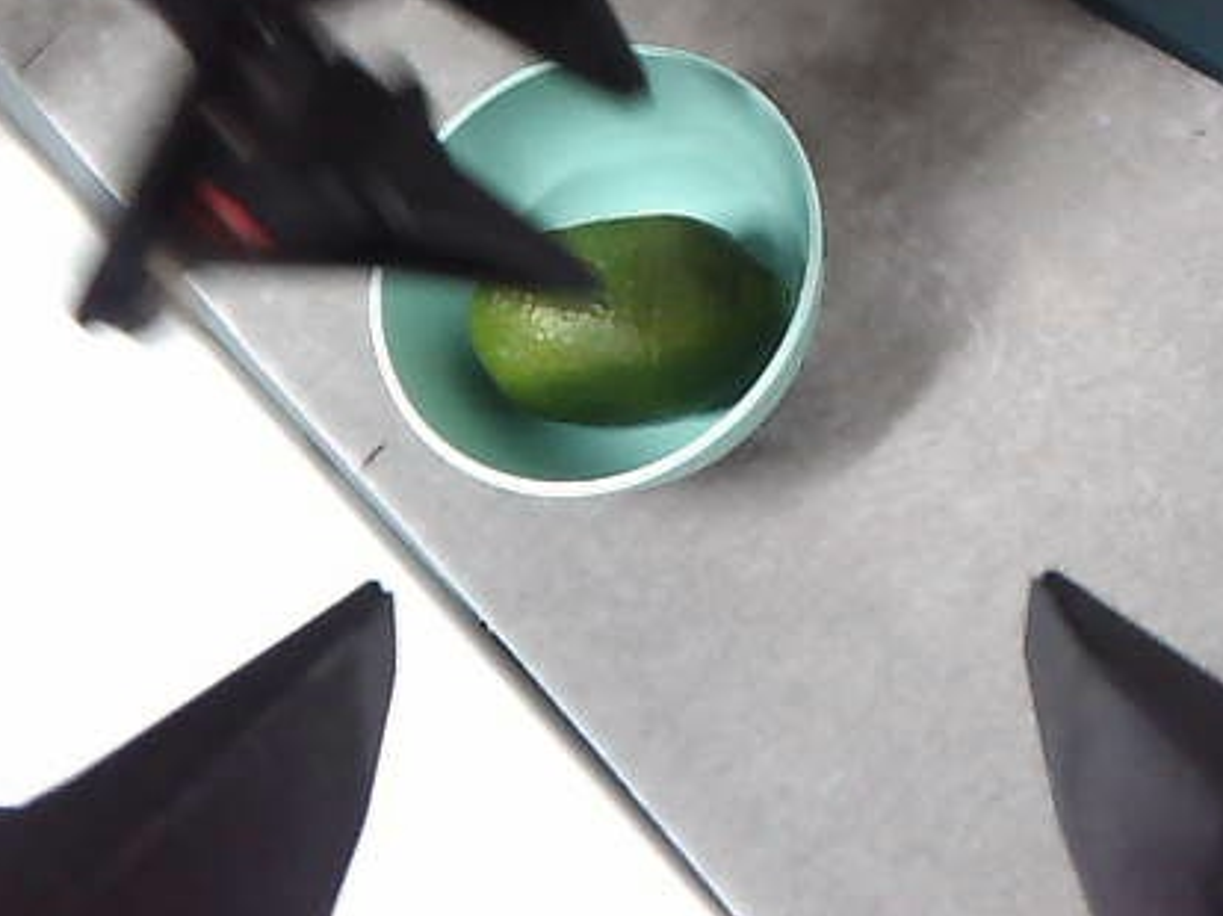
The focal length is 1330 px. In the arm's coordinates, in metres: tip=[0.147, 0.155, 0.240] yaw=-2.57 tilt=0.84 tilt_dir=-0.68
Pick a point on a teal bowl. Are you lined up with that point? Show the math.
Teal bowl: pixel (701, 149)
Spot straight below the gripper: (1011, 782)
Error right in the image ~ -0.064 m
Error up in the image ~ 0.160 m
Image right, in the arm's axes = (cos(yaw), sin(yaw)) = (cos(-2.57), sin(-2.57)) = (-0.841, -0.541)
Image up, in the arm's axes = (-sin(yaw), cos(yaw)) = (0.541, -0.841)
Move = error right * image right + error up * image up = -0.064 * (-0.841, -0.541) + 0.160 * (0.541, -0.841) = (0.140, -0.100) m
Target = tip + move = (0.147, 0.155) + (0.140, -0.100) = (0.287, 0.055) m
Length of the move = sqrt(0.140**2 + (-0.100)**2) = 0.172 m
Lined up (within 0.02 m)? 0.172 >= 0.02, so no
